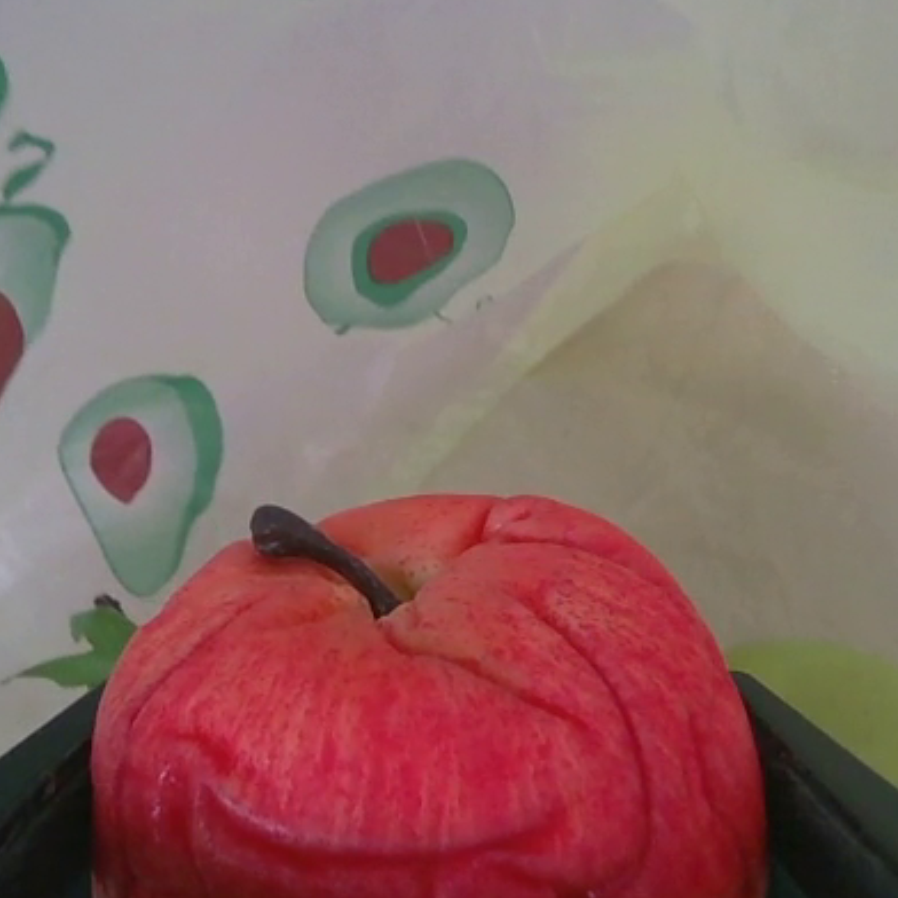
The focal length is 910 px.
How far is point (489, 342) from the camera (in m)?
0.231
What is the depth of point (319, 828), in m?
0.066
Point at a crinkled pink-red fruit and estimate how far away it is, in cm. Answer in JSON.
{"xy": [493, 773], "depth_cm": 6.8}
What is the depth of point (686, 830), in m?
0.073
